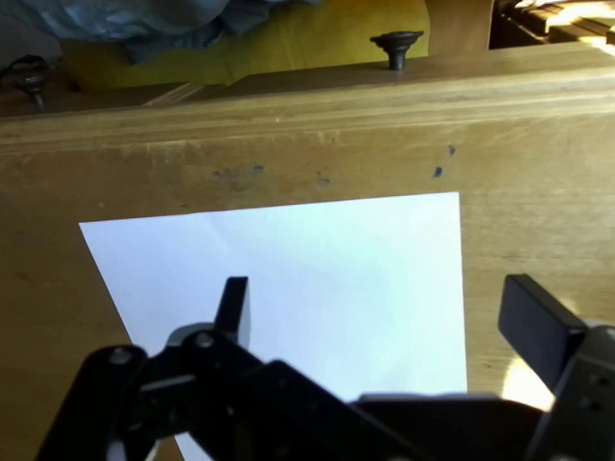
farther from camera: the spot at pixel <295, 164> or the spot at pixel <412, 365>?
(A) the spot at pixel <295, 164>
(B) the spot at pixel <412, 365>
(B) the spot at pixel <412, 365>
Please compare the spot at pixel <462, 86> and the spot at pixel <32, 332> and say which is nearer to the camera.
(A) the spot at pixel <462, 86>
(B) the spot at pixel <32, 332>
(A) the spot at pixel <462, 86>
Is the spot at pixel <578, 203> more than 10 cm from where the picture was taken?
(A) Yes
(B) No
(A) Yes
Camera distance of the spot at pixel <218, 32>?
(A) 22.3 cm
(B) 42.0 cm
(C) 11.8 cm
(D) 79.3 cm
(B) 42.0 cm
